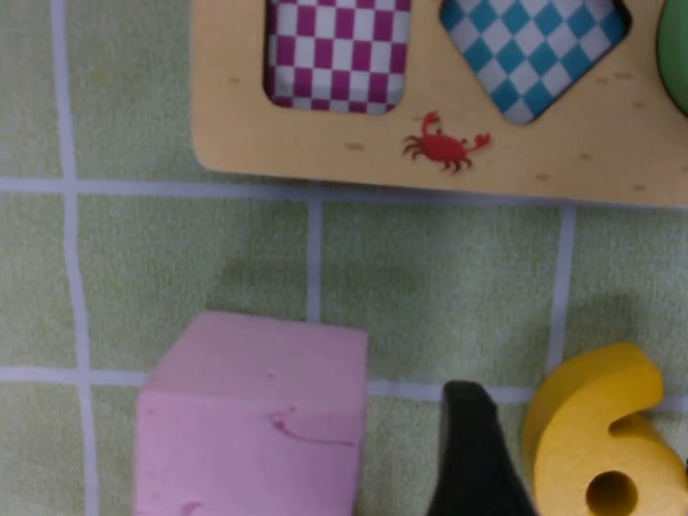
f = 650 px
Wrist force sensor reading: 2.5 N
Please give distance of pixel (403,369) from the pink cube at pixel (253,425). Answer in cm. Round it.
4 cm or so.

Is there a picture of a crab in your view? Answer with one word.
Yes

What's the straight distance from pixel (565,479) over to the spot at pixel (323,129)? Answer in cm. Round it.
Best guess: 8 cm.

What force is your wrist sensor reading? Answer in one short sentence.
My wrist force sensor reads 2.5 N.

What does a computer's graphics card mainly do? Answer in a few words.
Renders images for display

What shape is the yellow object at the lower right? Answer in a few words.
Like the number six

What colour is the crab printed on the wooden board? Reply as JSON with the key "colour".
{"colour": "red"}

